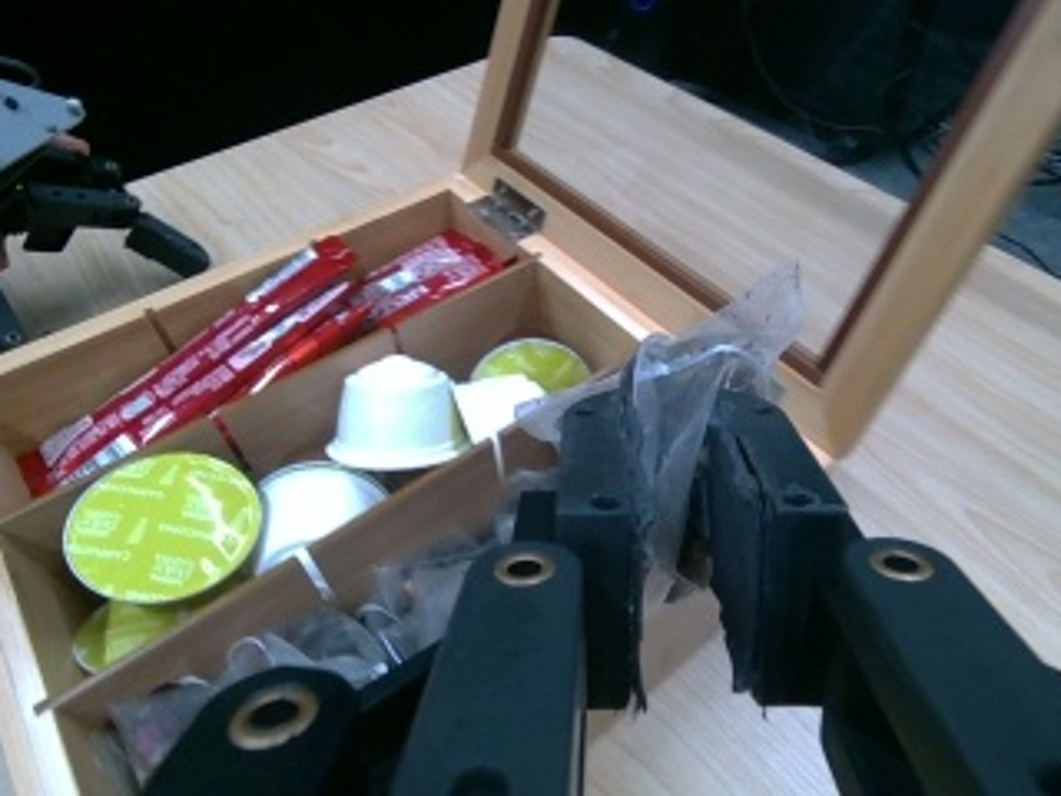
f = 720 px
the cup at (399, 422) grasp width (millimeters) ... 41
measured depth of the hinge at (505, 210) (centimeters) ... 32.7
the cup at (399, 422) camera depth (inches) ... 10.0
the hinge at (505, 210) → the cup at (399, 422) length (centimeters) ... 12.3
